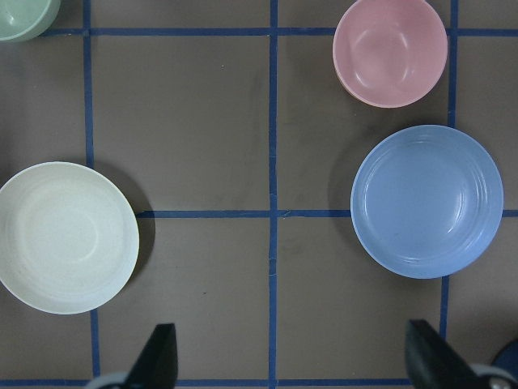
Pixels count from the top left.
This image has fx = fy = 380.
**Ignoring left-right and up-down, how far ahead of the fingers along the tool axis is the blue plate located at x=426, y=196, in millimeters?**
353 millimeters.

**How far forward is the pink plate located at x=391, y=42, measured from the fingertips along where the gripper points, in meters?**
0.354 meters.

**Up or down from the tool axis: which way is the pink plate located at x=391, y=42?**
Up.

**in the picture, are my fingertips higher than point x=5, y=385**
Yes.

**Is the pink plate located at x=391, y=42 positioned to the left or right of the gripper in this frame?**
Right.

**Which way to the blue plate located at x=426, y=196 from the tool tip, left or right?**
Right.

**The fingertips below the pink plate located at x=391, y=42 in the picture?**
Yes.

